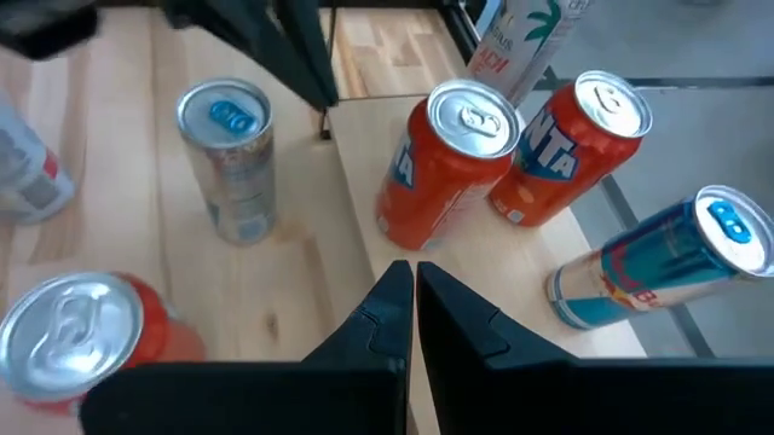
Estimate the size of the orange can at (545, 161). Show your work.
Actual size ≈ 12.6 cm
Edges: (492, 203), (635, 91)
Size in pixels = sqrt((635 - 492)^2 + (203 - 91)^2) = 182 px
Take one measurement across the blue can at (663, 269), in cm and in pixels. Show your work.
Actual size ≈ 5.1 cm
Edges: (648, 217), (673, 303)
Size in pixels = sqrt((673 - 648)^2 + (303 - 217)^2) = 90 px
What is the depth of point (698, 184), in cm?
174.6
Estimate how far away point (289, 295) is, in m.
0.32
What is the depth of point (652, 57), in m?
2.15
